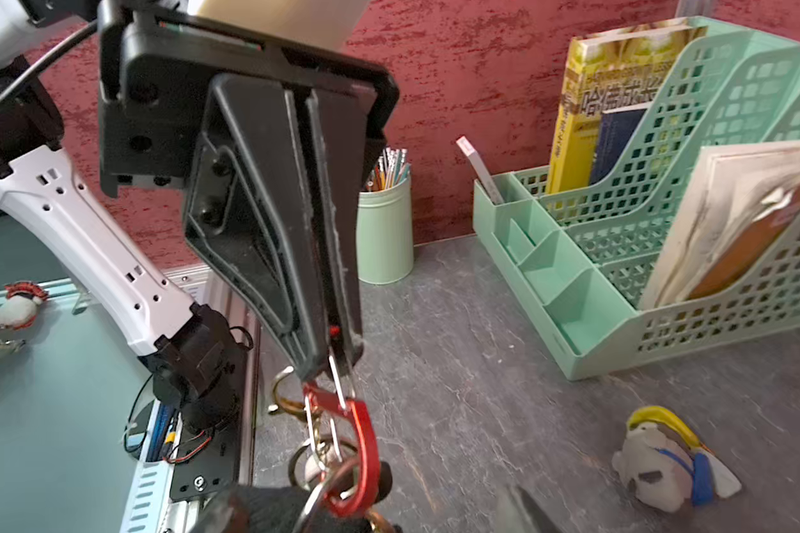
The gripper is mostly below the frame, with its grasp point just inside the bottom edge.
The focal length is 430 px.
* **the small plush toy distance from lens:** 38 centimetres
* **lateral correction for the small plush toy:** right: 27 centimetres
